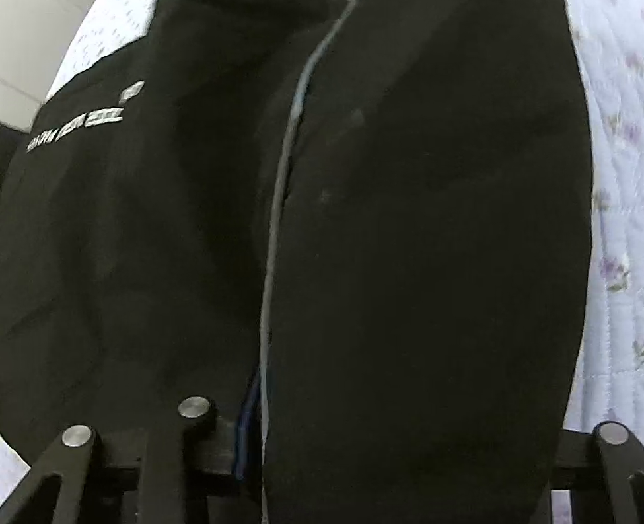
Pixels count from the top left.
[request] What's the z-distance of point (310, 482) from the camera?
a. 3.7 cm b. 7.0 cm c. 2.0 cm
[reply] b.
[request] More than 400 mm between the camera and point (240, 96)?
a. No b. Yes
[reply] a.
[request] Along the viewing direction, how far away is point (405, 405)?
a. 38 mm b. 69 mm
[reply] b.
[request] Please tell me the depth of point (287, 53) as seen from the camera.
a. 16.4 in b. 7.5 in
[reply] b.
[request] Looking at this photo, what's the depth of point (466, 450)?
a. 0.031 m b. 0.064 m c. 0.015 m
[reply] b.
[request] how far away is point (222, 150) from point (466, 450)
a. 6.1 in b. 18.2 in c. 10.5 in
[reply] a.
